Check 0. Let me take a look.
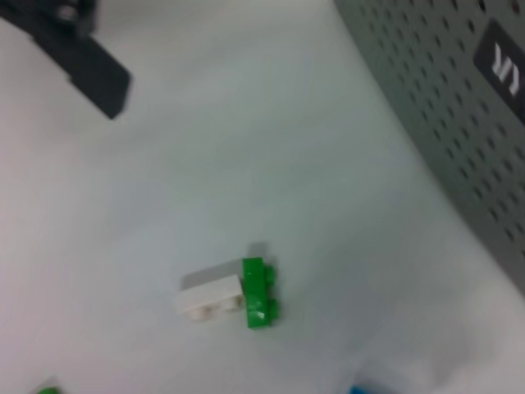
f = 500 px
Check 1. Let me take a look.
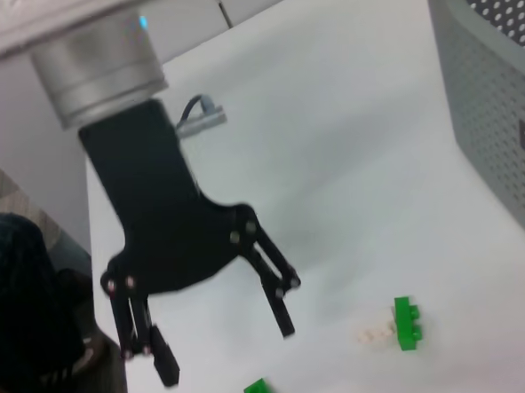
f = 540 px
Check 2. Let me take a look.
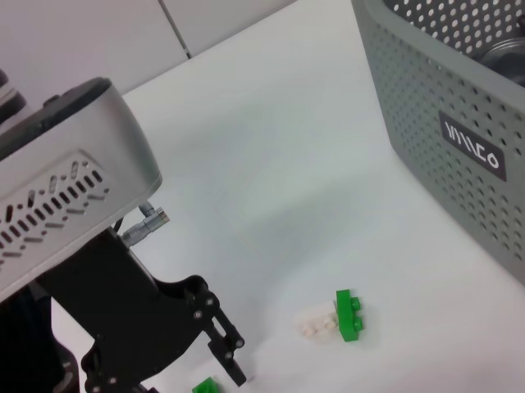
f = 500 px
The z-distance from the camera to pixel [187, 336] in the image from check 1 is 0.427 meters.
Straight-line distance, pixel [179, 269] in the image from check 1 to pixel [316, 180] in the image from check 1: 0.227 meters.
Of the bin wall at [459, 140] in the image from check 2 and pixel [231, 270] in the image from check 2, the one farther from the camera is pixel [231, 270] in the image from check 2.
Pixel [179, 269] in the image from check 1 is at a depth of 0.283 meters.
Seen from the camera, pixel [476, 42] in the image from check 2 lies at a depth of 0.442 meters.
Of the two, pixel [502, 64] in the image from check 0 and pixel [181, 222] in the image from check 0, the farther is pixel [181, 222] in the image from check 0.
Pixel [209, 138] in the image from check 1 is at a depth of 0.595 meters.
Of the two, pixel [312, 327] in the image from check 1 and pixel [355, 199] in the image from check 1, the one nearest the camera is pixel [312, 327] in the image from check 1.
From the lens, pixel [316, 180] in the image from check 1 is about 0.484 meters away.
